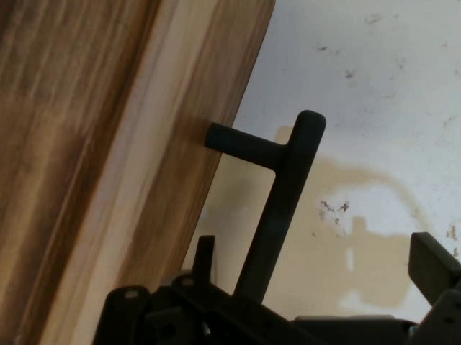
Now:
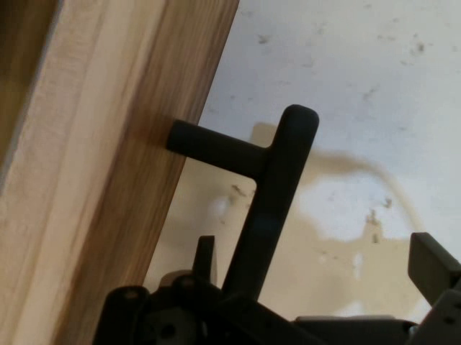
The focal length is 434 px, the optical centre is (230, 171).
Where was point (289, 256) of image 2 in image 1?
[374, 266]
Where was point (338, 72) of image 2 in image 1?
[420, 102]
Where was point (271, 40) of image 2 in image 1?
[358, 75]
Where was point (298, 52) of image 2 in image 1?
[383, 84]
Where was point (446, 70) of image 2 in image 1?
out of view
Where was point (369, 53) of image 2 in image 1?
[449, 86]
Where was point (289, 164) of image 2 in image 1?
moved
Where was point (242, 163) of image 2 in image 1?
moved
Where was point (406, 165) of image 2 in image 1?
out of view
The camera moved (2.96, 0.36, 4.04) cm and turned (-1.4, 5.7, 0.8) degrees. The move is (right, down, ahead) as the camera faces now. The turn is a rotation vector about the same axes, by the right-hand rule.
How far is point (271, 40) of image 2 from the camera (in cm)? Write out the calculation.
Match in image 1: (358, 75)
Lens distortion: small
Corrected for the turn = (358, 75) rotated by (1.4, -5.7, -0.8) degrees = (311, 65)
Parallax in x = 311 − 271 = 40 px
Pixels from centre = 311 − 230 = 81 px
Depth = (focal length × move right − pixels from centre × move ahead) ÷ parallax = (434 × 2.96 − 81 × 4.04) ÷ 40 = (1284.64 − 327.24) ÷ 40 = 957.4 ÷ 40 = 23.9 cm
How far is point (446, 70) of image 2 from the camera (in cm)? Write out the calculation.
Match in image 1: out of view, so can't triangulate
Depth ≈ 23.4 cm
